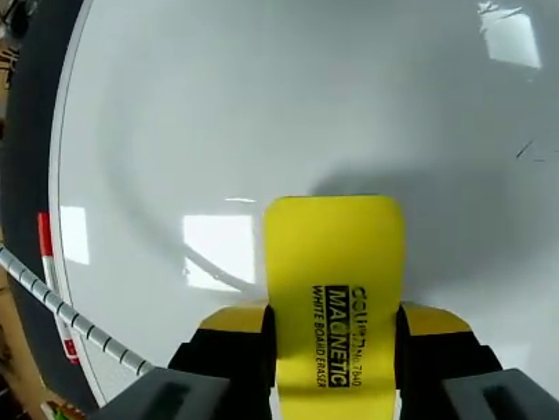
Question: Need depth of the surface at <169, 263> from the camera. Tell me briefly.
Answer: The depth is 16.9 cm.

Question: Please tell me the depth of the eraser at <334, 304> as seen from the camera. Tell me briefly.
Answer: 9.6 cm.

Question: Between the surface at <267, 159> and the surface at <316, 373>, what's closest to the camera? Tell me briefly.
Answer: That's the surface at <316, 373>.

